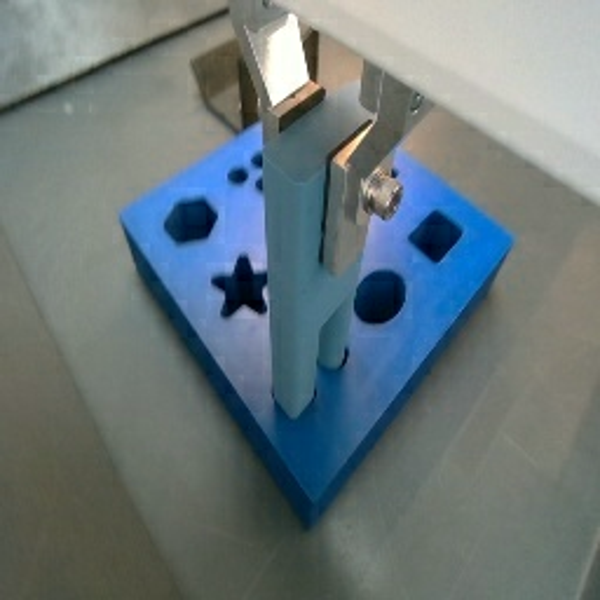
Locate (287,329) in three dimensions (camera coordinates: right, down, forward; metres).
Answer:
(-0.003, 0.009, 0.167)

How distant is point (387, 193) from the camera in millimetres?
107

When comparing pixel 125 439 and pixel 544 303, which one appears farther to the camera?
pixel 544 303

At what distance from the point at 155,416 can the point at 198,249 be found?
0.097 meters

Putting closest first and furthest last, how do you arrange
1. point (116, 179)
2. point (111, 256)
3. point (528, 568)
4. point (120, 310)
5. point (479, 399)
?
1. point (528, 568)
2. point (479, 399)
3. point (120, 310)
4. point (111, 256)
5. point (116, 179)

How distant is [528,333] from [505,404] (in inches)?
2.44

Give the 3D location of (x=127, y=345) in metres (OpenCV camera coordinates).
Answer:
(-0.133, 0.026, 0.295)

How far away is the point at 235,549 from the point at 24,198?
1.131 ft

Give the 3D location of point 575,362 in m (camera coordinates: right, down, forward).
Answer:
(0.230, 0.036, 0.296)

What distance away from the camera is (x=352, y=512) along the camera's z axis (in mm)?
239

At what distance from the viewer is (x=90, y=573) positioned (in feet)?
0.616

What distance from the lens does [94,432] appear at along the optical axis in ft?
0.822

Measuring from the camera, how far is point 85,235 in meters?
0.351

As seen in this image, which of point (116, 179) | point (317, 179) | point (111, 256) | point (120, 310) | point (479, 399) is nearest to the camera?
point (317, 179)

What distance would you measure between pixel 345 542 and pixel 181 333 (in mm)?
166

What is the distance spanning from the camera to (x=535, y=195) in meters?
0.394

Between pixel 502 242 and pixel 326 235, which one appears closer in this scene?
pixel 326 235

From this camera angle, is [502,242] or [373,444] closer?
[373,444]

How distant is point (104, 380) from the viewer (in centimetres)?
28.0

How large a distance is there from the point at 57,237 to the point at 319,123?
32.6cm

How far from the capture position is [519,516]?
239 mm

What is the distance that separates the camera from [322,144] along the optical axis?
119 millimetres

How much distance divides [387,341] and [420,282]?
0.049 m
